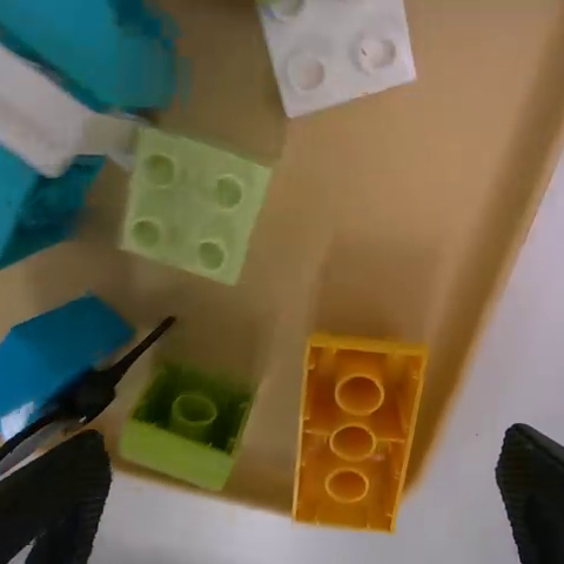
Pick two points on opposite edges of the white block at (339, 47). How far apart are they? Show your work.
True size ≈ 3.1 cm
Edges: (272, 62), (407, 33)
Size in the image = √((407 - 272)² + (62 - 33)²) = 138 px
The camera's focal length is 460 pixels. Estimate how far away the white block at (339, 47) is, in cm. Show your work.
Distance from the camera = focal length × true size / size in the image = 460 × 3.1 / 138 = 10.3 cm
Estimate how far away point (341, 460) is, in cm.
13.5
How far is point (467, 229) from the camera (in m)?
0.12
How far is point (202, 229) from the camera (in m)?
0.11
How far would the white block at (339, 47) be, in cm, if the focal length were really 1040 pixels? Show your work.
Distance from the camera = focal length × true size / size in the image = 1040 × 3.1 / 138 = 23.4 cm
